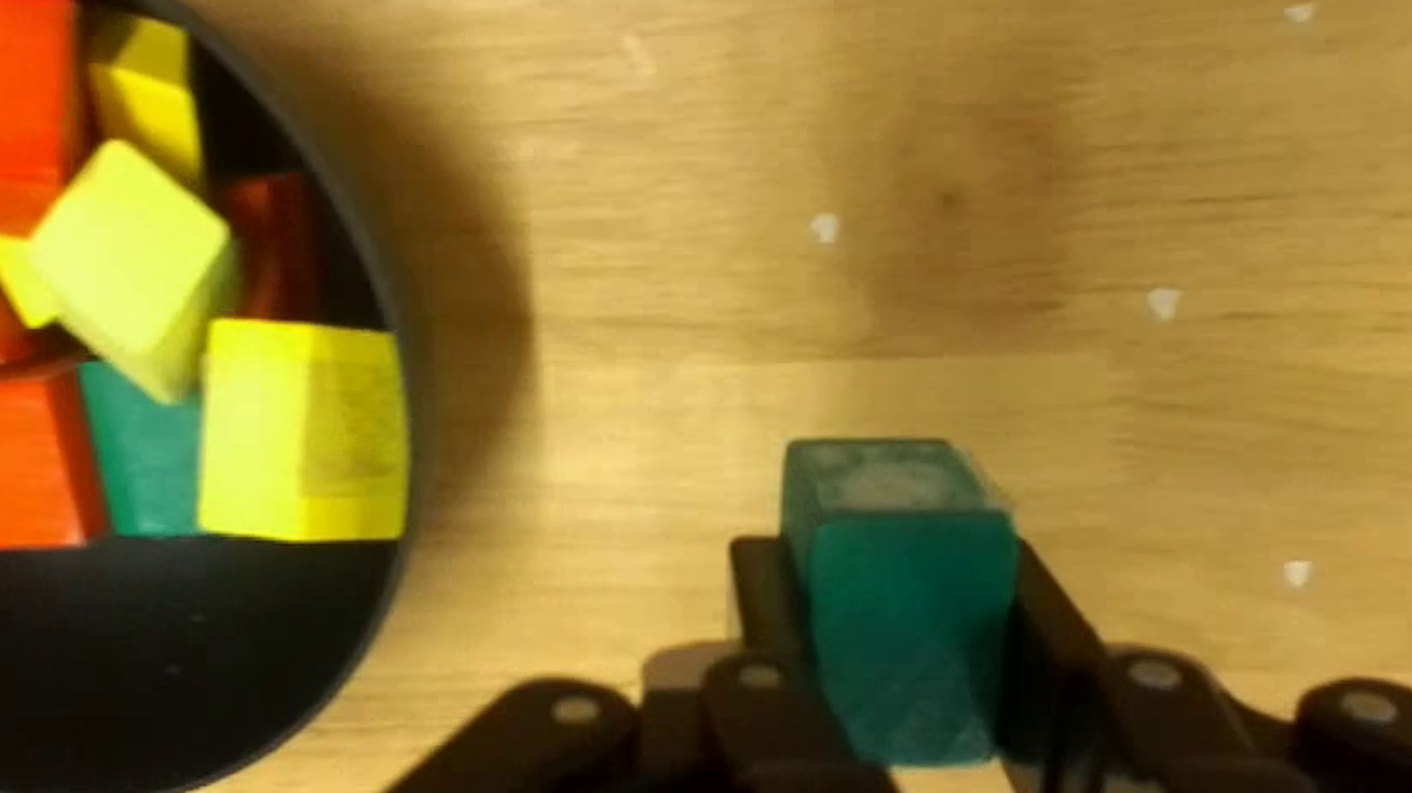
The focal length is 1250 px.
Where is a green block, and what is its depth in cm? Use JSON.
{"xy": [909, 652], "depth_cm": 14.8}
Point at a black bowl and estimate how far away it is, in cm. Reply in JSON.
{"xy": [92, 674], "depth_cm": 29.1}
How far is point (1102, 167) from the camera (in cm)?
25.5
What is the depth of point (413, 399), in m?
0.223
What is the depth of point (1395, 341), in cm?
25.9
